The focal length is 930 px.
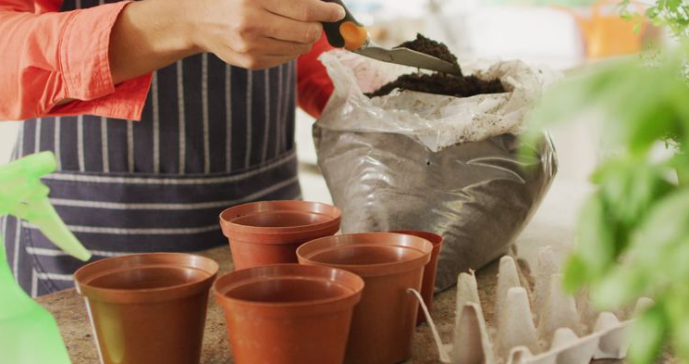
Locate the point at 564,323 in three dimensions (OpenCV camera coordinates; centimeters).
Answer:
(18, 12, 77)

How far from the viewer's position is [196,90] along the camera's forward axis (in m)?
1.21

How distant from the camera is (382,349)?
29.9 inches

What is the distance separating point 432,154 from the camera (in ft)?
3.28

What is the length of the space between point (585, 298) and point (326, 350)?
0.28m

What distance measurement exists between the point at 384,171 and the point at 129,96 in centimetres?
30

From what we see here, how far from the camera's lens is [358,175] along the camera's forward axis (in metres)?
1.04

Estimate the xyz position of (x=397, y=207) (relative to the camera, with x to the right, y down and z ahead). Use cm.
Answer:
(6, 3, 100)

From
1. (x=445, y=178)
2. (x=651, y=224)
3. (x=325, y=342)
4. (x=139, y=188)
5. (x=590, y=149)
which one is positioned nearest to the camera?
(x=651, y=224)

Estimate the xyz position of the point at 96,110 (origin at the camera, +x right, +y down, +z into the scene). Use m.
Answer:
(-0.28, -0.08, 1.06)

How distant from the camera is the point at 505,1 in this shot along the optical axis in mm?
3341

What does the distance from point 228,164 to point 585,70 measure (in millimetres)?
854

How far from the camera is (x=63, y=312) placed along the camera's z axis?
920 millimetres

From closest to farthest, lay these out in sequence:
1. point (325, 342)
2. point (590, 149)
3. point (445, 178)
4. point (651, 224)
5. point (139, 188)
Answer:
point (651, 224)
point (325, 342)
point (445, 178)
point (139, 188)
point (590, 149)

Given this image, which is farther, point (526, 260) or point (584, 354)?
point (526, 260)

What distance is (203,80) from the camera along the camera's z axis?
3.99ft

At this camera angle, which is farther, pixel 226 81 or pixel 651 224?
pixel 226 81

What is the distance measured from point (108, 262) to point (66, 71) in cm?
32

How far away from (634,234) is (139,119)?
708 millimetres

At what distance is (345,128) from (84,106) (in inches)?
11.9

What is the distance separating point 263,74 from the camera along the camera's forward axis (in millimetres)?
1275

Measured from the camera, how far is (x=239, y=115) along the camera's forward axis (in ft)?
4.11

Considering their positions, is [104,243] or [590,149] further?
[590,149]
